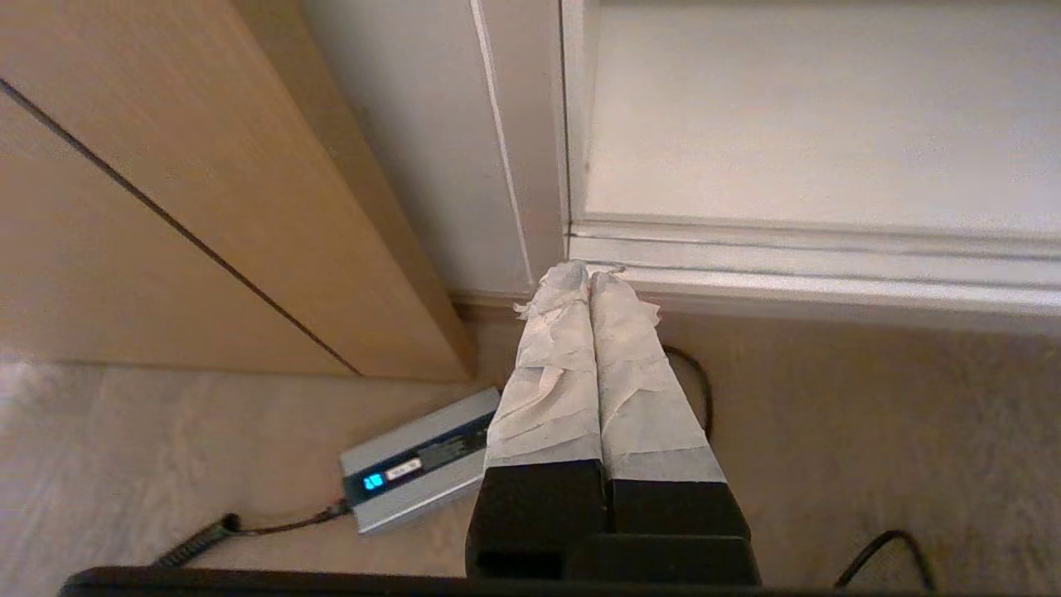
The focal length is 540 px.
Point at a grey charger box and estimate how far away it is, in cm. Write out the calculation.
Pixel: (414, 467)
Edges: (411, 422), (446, 502)
Apparent size = √((446 − 411)² + (502 − 422)²) = 87 px
Physical size ≈ 10.3 cm
Depth = focal length × physical size / apparent size = 540 × 10.3 / 87 = 63.9 cm
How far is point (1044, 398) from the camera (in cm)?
65.8
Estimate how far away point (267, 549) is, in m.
0.656
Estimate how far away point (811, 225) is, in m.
0.700
